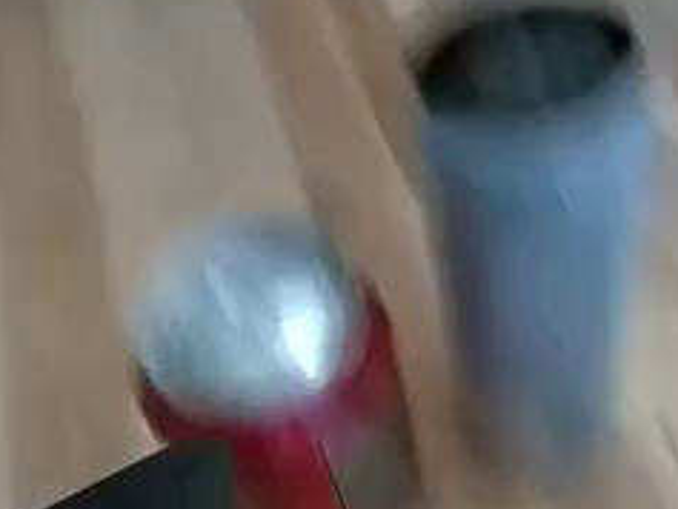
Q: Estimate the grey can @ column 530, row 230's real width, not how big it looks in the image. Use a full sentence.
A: The real-world width of the grey can @ column 530, row 230 is close to 2.0 in.
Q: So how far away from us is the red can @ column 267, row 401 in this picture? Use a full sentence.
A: Measured from the camera, the red can @ column 267, row 401 is 8.2 in away.
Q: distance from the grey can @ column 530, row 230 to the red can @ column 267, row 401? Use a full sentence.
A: The red can @ column 267, row 401 lies at a distance from the grey can @ column 530, row 230 of about 2.9 in.
